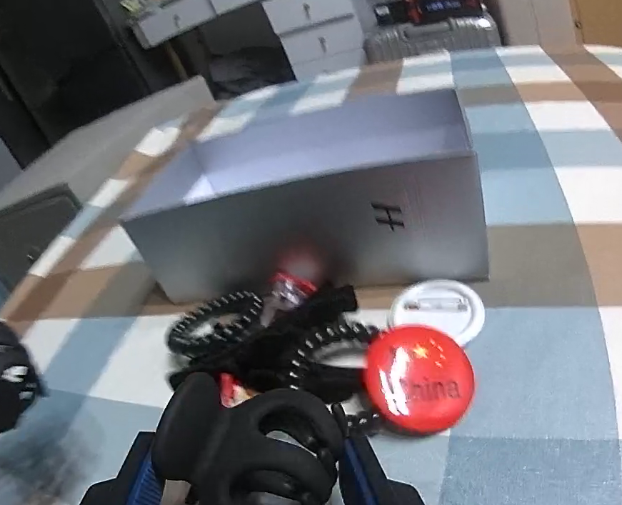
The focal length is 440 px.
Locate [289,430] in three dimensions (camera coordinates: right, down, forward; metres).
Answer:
(-0.005, 0.047, 0.109)

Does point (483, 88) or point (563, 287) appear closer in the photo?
point (563, 287)

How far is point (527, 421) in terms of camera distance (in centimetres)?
13.1

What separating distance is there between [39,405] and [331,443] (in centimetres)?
20.7

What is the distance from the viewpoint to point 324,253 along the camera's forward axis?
0.204 metres

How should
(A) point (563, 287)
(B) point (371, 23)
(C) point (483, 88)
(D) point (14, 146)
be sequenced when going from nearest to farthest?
(A) point (563, 287) < (C) point (483, 88) < (B) point (371, 23) < (D) point (14, 146)

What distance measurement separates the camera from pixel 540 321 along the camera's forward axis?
162 millimetres

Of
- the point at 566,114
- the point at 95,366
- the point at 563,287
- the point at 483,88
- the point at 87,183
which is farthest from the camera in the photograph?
the point at 87,183

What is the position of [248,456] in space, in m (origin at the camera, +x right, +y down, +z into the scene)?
(-0.014, 0.048, 0.095)

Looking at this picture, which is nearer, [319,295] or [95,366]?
[319,295]

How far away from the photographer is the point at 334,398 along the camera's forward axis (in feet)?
0.521

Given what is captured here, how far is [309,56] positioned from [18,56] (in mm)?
1609

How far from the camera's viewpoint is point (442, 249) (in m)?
0.186

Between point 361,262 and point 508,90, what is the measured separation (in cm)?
29.0

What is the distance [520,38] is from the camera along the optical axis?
1.332 meters

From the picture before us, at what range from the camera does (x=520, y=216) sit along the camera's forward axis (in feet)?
0.721

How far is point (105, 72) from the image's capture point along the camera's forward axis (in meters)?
1.850

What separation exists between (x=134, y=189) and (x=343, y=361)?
380 millimetres

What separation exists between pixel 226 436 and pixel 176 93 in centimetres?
67.2

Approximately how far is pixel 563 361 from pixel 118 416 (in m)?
0.202

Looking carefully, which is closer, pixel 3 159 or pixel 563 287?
pixel 563 287

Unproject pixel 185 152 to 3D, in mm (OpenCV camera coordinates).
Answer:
(-82, -69, 283)

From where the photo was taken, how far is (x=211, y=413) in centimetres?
10.3
